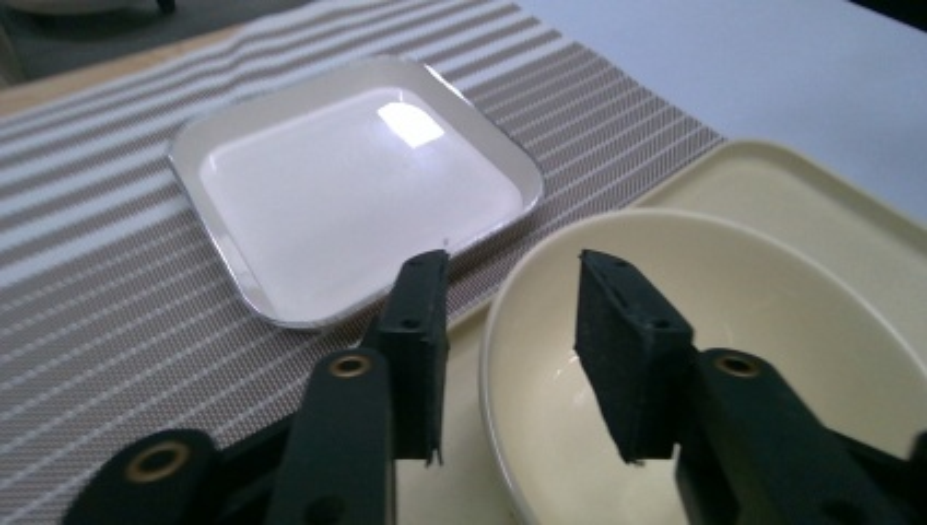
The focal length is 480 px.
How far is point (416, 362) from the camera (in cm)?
7.5
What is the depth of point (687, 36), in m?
0.362
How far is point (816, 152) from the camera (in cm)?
28.7
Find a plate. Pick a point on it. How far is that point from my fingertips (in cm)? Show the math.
Where the fingertips would meet: pixel (504, 294), depth ≈ 11.4 cm
Plate: pixel (348, 173), depth ≈ 25.1 cm
Ahead = object depth - fingertip depth = 25.1 - 11.4 = 13.7 cm
Right of the fingertips ≈ -7.1 cm
Down from the fingertips ≈ -5.4 cm
Distance = √(ahead² + right² + down²) = √(13.7² + (-7.1)² + (-5.4)²) = 16.3 cm
